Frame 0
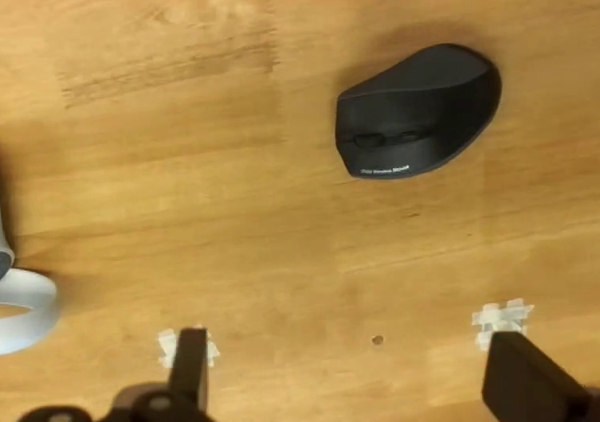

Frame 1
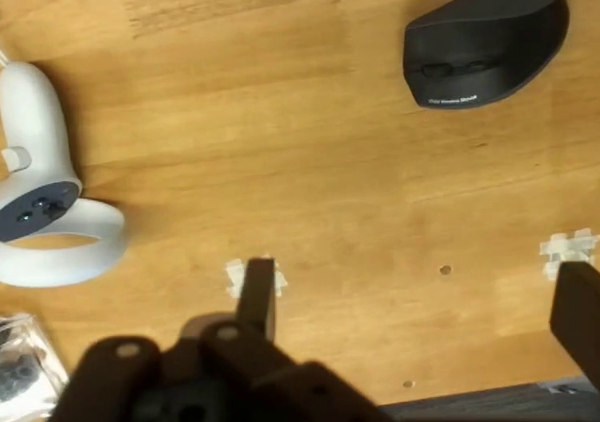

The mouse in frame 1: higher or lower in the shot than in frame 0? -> higher
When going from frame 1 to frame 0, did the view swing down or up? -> up
